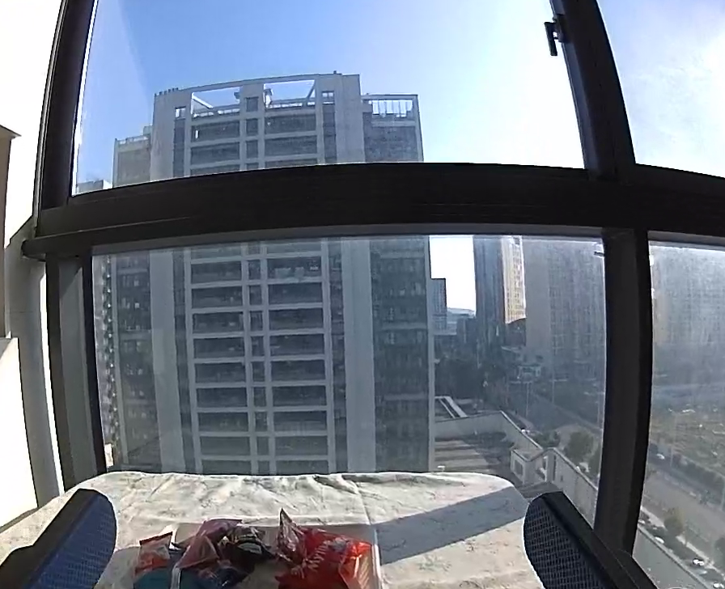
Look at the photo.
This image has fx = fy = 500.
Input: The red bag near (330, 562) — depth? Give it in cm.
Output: 46.6 centimeters
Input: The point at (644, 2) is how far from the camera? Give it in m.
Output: 0.996 meters
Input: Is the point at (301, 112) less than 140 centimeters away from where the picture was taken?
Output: Yes
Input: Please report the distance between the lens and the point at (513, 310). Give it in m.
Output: 1.001 meters
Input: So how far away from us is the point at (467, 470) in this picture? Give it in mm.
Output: 981 millimeters
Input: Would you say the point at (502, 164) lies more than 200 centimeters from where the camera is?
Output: No
